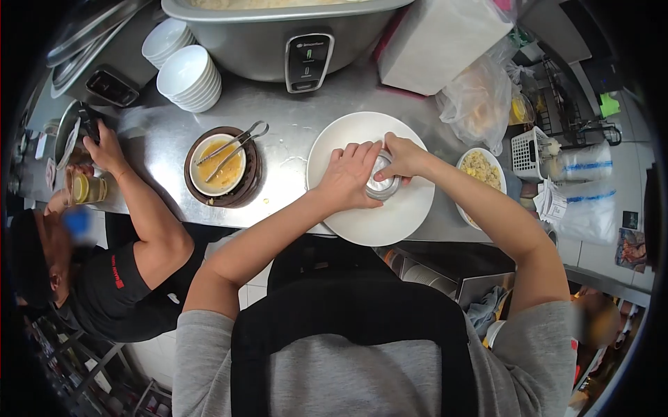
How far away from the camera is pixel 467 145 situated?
0.454 metres

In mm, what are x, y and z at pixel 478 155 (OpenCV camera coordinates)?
(356, -151, 427)

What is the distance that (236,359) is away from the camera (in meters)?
0.133

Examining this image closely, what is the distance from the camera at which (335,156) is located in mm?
357

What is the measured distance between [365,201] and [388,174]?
0.201 feet

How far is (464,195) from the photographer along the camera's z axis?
0.793ft

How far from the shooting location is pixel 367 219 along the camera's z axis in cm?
39.9

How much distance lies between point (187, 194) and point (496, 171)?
2.456 ft

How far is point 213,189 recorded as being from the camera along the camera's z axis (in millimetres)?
336

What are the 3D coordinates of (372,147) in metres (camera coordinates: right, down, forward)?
(0.065, -0.119, 0.350)

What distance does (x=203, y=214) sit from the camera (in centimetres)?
37.6

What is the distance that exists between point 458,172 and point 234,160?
0.358m

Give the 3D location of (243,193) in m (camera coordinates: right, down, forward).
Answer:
(-0.153, -0.039, 0.335)

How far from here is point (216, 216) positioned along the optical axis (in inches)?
14.97

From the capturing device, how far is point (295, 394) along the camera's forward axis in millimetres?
117

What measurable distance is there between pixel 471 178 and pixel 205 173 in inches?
16.81
